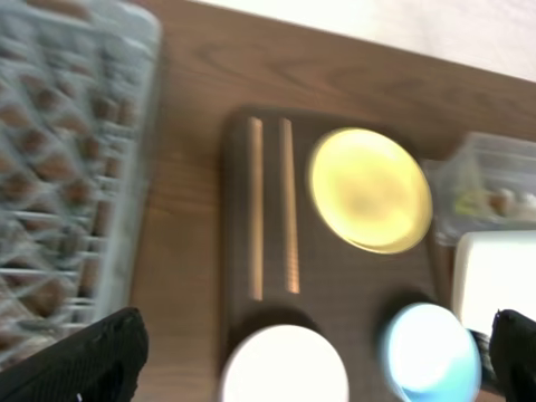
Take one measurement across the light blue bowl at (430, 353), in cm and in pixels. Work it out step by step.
Actual size ≈ 11.5 cm
Edges: (381, 352), (477, 352)
Apparent size = 477 - 381 = 96 px
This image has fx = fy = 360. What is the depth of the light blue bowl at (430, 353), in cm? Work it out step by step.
Depth = focal length · actual size / apparent size = 360 · 11.5 / 96 = 43.1 cm
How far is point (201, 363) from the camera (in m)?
0.369
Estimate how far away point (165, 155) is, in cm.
43.9
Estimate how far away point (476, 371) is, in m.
0.418
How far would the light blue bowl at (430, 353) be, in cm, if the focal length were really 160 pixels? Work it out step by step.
Depth = focal length · actual size / apparent size = 160 · 11.5 / 96 = 19.2 cm
